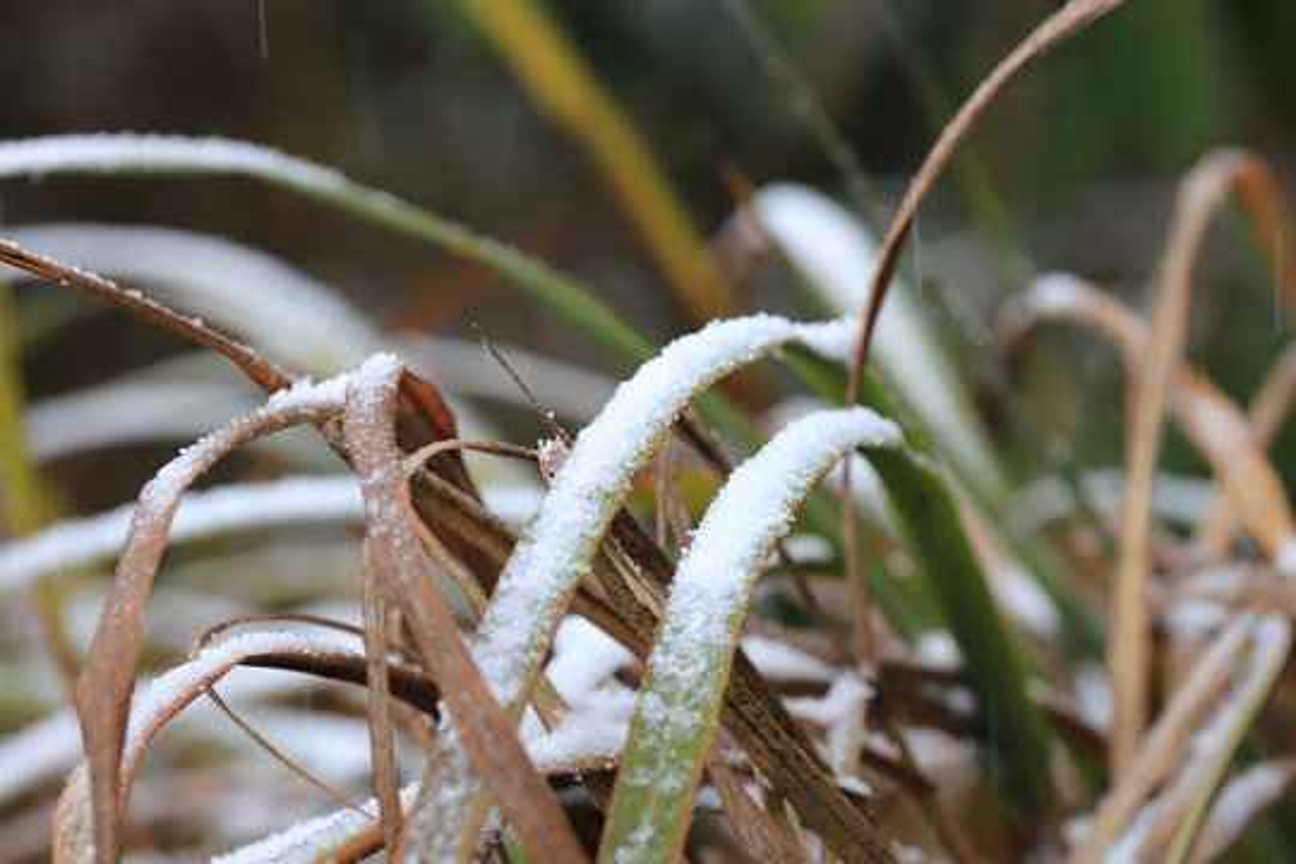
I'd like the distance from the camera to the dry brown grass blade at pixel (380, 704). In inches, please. It's roughly 12.3 inches from the lens.
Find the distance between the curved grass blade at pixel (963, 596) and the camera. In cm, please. Approximately 45.2 centimetres.
